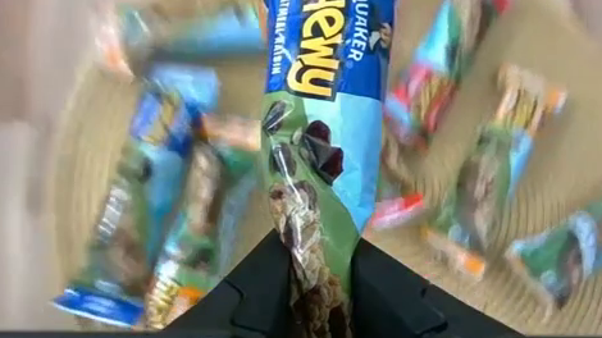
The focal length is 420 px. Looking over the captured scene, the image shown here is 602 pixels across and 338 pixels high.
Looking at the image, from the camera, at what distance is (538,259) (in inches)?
9.54

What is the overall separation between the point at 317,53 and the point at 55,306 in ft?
0.633

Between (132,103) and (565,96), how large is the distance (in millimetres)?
281

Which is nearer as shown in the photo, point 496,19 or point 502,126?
point 502,126

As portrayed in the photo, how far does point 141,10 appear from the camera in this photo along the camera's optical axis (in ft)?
0.790

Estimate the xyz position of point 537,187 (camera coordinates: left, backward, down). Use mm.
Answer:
(-148, -266, 12)

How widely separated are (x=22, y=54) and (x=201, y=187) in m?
0.139

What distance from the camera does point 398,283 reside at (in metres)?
0.075

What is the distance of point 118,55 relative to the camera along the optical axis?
0.785 ft

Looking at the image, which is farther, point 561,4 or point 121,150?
point 561,4

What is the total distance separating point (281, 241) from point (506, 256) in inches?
7.95

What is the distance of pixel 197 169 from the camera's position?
0.214 metres

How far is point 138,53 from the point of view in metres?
0.234

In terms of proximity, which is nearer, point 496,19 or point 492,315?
point 492,315

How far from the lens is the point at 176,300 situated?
0.637 feet

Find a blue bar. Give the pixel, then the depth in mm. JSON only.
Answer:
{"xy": [324, 101], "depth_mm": 99}

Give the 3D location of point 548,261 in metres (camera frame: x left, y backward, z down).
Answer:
(-0.142, -0.241, 0.053)

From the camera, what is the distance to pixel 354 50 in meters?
0.098
